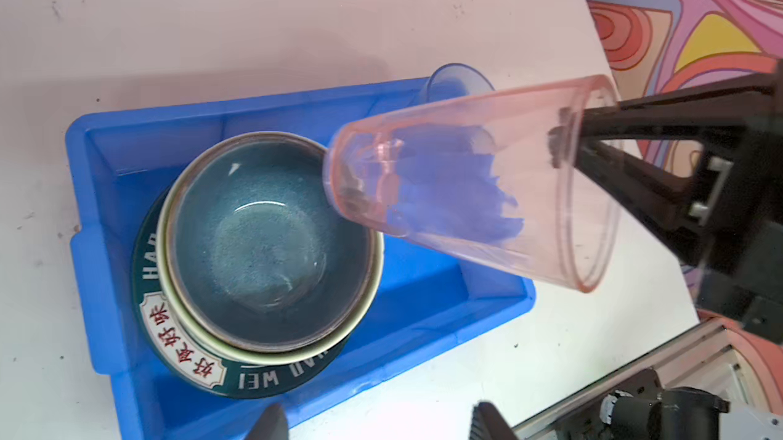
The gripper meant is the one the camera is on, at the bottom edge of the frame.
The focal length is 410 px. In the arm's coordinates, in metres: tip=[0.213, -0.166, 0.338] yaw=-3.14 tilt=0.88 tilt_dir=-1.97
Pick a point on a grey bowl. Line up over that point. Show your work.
Grey bowl: pixel (272, 267)
Spot straight below the gripper: (230, 367)
Offset right in the image ≈ 0.020 m
Offset up in the image ≈ 0.071 m
Image right, in the arm's axes = (cos(yaw), sin(yaw)) = (cos(-3.14), sin(-3.14)) = (-1.000, -0.002)
Image up, in the arm's axes = (-sin(yaw), cos(yaw)) = (0.002, -1.000)
Move = offset right × image right + offset up × image up = 0.020 × (-1.000, -0.002) + 0.071 × (0.002, -1.000) = (-0.020, -0.071) m
Target = tip + move = (0.213, -0.166) + (-0.020, -0.071) = (0.193, -0.237) m
Length of the move = √((-0.020)² + (-0.071)²) = 0.074 m
Lined up already (within 0.02 m)? 0.074 ≥ 0.02, so no
